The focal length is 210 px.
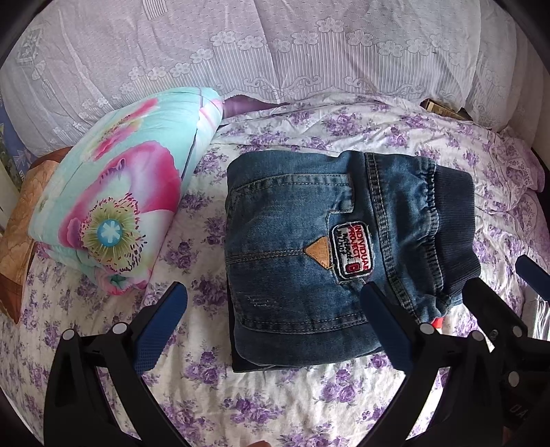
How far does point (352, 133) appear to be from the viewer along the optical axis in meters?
0.352

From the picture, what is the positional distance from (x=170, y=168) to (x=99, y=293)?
23.7 centimetres

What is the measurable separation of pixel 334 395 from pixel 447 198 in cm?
23.1

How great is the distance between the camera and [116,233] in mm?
204

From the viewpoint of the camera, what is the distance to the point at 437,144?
1.018ft

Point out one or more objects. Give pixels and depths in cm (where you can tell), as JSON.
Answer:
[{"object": "folded jeans", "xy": [309, 248], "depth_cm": 14.5}, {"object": "lace-covered pillow", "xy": [275, 62]}, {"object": "bed", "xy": [275, 395], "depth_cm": 18.3}, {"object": "rolled floral quilt", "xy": [113, 206], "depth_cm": 21.2}]

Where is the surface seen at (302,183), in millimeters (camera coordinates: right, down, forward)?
(21, -30, 147)

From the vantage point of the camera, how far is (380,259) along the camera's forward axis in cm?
14.8

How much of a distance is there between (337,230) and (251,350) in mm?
111

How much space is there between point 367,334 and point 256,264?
9.1 centimetres

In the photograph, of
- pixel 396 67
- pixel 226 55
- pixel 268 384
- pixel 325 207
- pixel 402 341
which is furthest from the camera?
pixel 226 55

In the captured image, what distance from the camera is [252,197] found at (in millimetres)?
150

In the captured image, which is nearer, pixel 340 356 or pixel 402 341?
pixel 402 341

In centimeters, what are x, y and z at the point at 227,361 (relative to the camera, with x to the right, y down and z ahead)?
(-5.3, 15.9, 20.8)

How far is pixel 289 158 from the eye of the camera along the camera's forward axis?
0.506 feet

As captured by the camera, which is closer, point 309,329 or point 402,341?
point 402,341

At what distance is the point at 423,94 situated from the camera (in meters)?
0.301

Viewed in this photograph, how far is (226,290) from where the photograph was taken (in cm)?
25.9
